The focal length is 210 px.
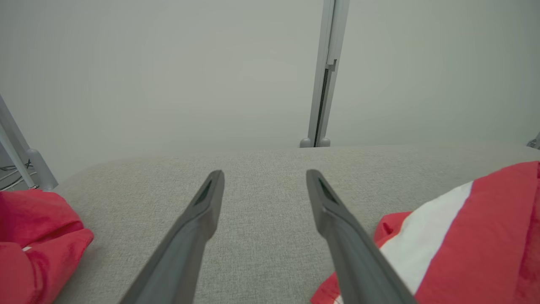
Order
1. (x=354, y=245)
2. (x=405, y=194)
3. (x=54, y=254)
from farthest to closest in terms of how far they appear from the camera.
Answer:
1. (x=405, y=194)
2. (x=54, y=254)
3. (x=354, y=245)

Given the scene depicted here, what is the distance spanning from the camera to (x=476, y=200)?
19.6 centimetres

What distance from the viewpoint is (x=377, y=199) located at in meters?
0.277

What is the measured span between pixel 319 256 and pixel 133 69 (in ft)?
2.248

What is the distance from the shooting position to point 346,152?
0.407 m

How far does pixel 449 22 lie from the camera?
59.3cm

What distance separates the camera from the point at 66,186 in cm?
32.7

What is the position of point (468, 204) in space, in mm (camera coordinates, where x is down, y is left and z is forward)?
(42, -192, 193)

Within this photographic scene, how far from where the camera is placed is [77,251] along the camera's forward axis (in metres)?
0.176

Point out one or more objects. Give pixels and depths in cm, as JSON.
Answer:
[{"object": "garment", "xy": [456, 237], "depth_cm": 16.6}]

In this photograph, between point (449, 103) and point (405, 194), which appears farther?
point (449, 103)

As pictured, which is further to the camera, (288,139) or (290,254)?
(288,139)

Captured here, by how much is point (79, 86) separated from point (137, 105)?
0.167 m

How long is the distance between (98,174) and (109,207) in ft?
0.407

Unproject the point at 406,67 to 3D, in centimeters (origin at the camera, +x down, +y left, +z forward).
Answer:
(-30.4, -43.9, 65.5)

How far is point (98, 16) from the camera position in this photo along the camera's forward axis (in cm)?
50.9

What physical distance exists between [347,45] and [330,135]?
0.296 metres

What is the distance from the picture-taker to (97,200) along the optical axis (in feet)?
0.926
